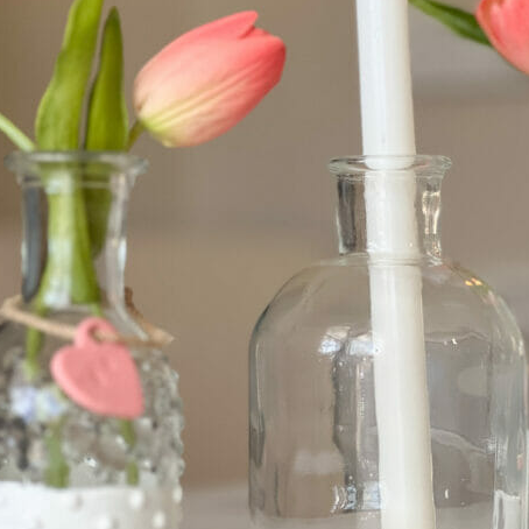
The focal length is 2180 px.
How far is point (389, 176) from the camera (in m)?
0.64
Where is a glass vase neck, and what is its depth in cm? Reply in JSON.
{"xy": [75, 226], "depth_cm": 55.7}
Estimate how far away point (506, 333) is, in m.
0.65
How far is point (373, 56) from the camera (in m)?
0.63
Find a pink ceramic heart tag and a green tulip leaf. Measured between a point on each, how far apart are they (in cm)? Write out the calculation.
Pink ceramic heart tag: at (99, 373), depth ≈ 53.8 cm
Green tulip leaf: at (105, 124), depth ≈ 57.8 cm
Offset across the image ≈ 6.3 cm
Depth offset = 57.8 - 53.8 = 4.0 cm
Distance = √(offset across the image² + depth offset²) = √(6.3² + 4.0²) = 7.5 cm
